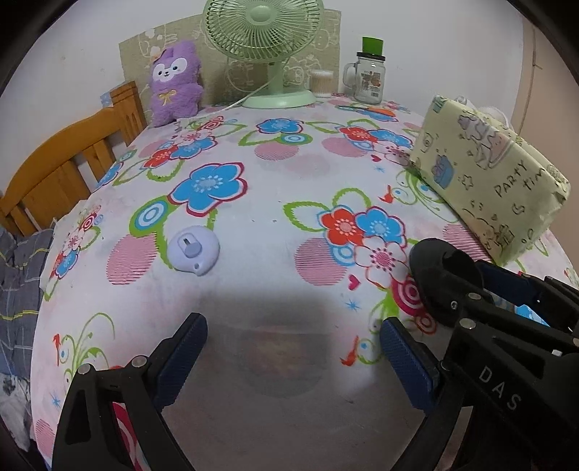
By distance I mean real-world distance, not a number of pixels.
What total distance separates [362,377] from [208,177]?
0.742 feet

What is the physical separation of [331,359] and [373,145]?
27.5cm

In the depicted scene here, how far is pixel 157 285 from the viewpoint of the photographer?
0.135 meters

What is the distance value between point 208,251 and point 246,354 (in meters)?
0.074

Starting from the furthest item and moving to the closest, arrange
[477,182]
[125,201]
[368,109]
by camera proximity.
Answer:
[368,109] > [125,201] > [477,182]

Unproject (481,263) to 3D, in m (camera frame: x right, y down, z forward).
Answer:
(0.139, 0.007, 0.119)

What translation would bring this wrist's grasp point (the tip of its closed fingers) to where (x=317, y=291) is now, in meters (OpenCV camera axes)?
(0.015, -0.012, 0.001)

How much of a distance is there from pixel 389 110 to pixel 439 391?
0.571 m

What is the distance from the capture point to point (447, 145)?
156 millimetres

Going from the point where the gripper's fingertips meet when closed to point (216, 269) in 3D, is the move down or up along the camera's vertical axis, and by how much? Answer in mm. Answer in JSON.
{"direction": "up", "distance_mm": 24}

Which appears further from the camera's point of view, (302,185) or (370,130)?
(370,130)

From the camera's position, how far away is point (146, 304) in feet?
0.410

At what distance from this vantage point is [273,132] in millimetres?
290

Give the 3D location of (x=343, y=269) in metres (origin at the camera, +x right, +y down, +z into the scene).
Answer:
(0.033, 0.010, 0.141)

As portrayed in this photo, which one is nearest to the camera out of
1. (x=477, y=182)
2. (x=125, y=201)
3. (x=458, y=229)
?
(x=477, y=182)

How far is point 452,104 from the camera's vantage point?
129 millimetres

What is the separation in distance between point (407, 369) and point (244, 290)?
100 millimetres

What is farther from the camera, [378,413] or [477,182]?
[477,182]

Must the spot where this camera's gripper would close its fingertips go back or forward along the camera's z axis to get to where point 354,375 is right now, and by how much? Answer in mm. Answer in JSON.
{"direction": "back", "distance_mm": 31}

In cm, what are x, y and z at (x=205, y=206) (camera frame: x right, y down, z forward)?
(-7.7, -4.1, 18.5)

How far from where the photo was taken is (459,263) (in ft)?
0.419

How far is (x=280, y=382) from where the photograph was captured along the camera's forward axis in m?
0.099

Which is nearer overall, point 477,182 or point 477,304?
point 477,304

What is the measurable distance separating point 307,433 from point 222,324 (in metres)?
0.076

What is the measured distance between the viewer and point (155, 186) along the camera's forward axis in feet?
0.712

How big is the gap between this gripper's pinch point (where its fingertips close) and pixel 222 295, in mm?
43

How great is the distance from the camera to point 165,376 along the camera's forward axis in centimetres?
6.4
